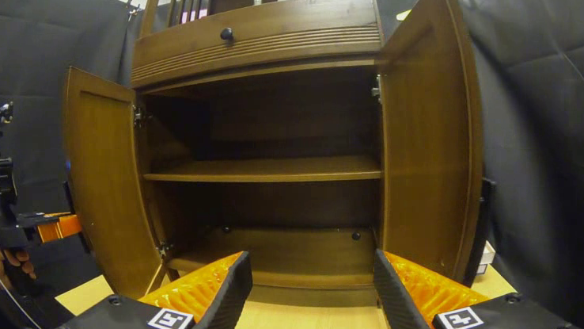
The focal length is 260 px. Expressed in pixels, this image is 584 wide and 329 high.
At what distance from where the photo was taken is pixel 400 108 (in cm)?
29.1

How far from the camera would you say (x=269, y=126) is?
0.794 metres

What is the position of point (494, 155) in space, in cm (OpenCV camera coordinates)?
(88.0, -2.7, 85.2)

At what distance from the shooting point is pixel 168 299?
0.293ft

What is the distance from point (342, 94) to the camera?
0.713 metres

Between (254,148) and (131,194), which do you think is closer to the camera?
(131,194)

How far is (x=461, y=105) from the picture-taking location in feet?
0.464

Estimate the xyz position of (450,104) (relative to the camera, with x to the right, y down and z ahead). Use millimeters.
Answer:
(119, -50, 158)

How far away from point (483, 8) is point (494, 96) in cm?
47.7

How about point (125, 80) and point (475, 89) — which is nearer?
point (475, 89)

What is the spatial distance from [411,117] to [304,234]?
631mm

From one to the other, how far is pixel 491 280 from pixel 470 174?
2.077 feet

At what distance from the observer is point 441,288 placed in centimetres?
8.8

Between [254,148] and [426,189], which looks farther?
[254,148]

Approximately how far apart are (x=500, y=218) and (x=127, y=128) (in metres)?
1.379

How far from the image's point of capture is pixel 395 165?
34.1 centimetres

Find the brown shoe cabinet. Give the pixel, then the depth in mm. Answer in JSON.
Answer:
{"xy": [255, 35], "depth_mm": 405}

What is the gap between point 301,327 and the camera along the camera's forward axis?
460 mm
